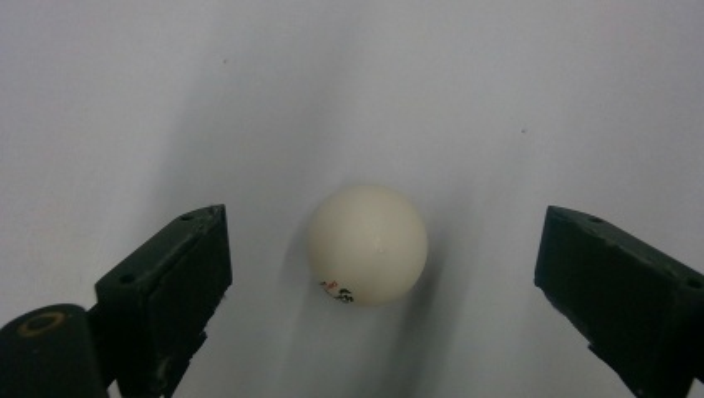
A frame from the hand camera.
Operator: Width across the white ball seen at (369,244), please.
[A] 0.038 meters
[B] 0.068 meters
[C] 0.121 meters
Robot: [A]
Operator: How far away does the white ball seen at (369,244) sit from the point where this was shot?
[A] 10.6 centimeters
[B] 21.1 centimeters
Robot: [A]
